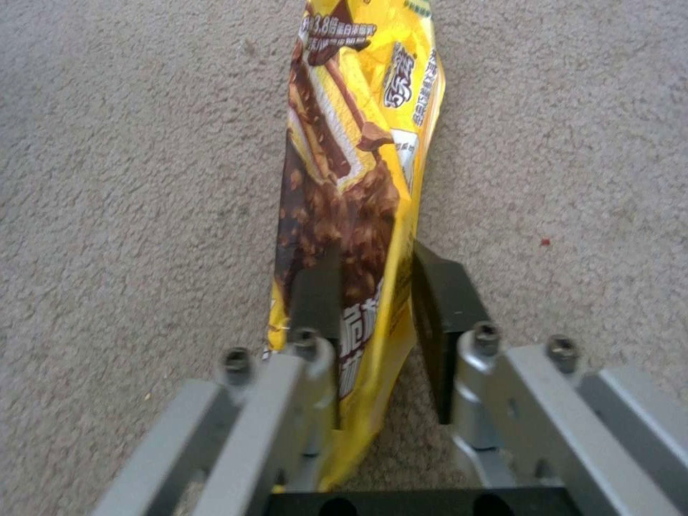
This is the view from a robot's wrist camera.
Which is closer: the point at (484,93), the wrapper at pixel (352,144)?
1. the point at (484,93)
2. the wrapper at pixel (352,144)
2
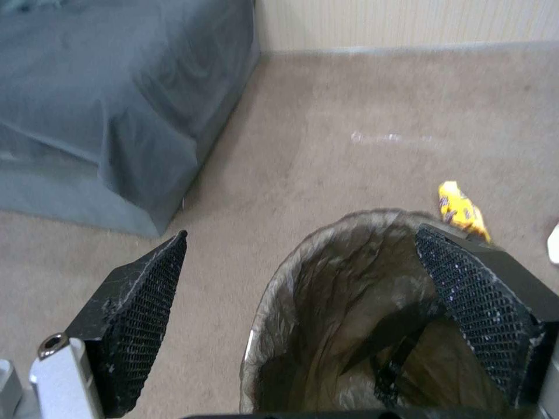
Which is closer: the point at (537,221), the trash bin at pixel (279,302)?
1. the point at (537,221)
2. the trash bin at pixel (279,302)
2
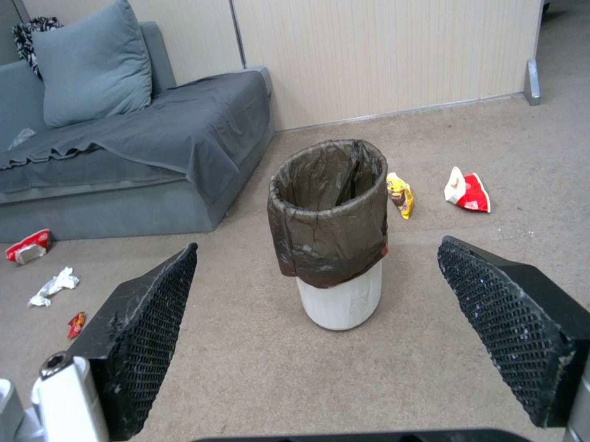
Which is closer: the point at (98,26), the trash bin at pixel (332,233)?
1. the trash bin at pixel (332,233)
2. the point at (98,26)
1
